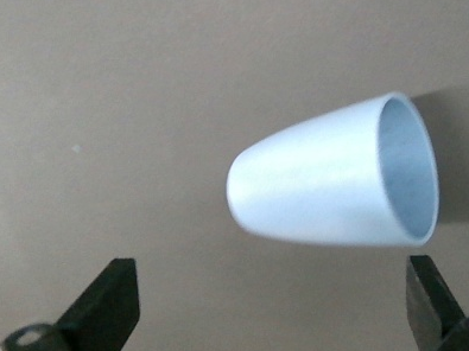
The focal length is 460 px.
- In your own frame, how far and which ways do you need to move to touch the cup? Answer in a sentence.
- It's 3.0cm right, 2.6cm up and 5.7cm forward.
